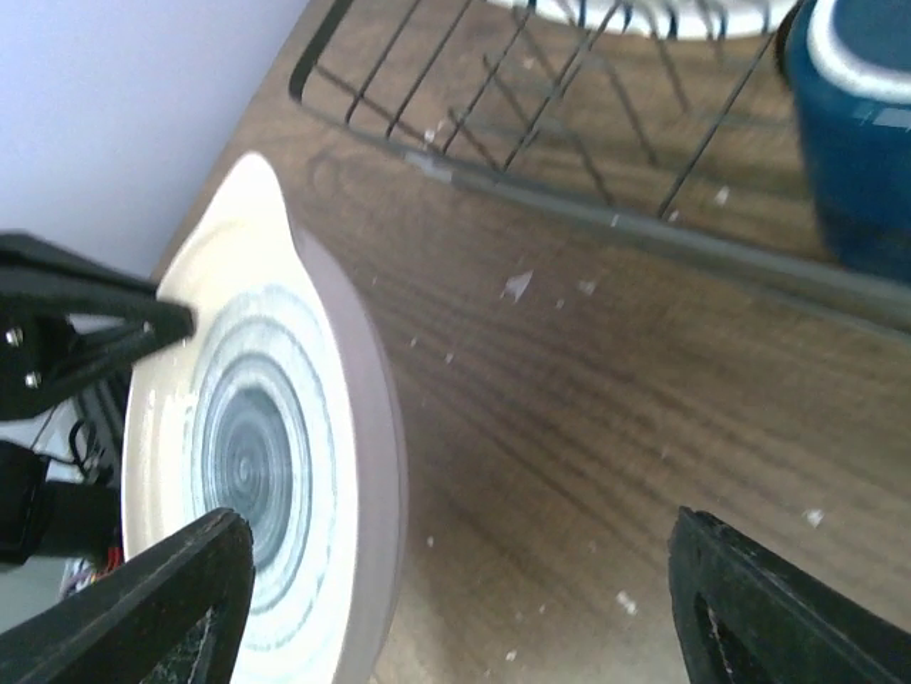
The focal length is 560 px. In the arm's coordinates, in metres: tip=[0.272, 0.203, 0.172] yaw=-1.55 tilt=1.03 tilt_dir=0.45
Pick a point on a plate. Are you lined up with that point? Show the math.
Plate: pixel (264, 416)
Going straight down, the gripper lands at: (703, 582)
Offset right in the image ≈ -0.109 m
Offset up in the image ≈ 0.052 m
Image right, in the arm's axes = (cos(yaw), sin(yaw)) = (cos(-1.55), sin(-1.55)) = (0.021, -1.000)
Image up, in the arm's axes = (-sin(yaw), cos(yaw)) = (1.000, 0.021)
Move = offset right × image right + offset up × image up = -0.109 × (0.021, -1.000) + 0.052 × (1.000, 0.021) = (0.050, 0.110) m
Target = tip + move = (0.272, 0.203) + (0.050, 0.110) = (0.322, 0.313) m
Length of the move = √(0.050² + 0.110²) = 0.121 m
Lined up (within 0.02 m)? 0.121 ≥ 0.02, so no
